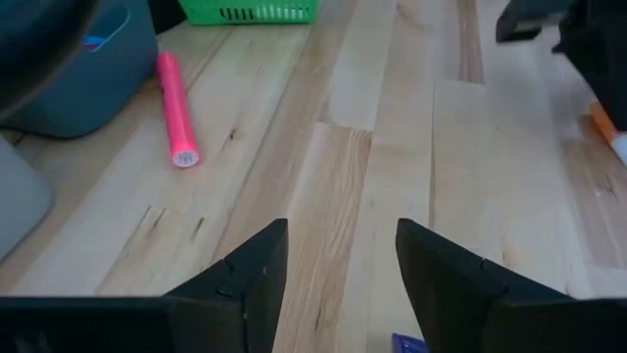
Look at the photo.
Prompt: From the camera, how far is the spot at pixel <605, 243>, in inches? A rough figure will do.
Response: About 8 inches.

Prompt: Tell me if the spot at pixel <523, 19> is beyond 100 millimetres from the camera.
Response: yep

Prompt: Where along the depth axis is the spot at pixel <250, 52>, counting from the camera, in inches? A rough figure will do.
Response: 12 inches from the camera.

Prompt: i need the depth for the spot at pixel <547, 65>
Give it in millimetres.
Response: The depth is 294 millimetres.

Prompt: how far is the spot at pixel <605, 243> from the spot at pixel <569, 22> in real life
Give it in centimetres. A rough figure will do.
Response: roughly 15 centimetres

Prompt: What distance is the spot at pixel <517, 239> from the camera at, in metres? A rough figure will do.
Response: Looks like 0.19 metres.

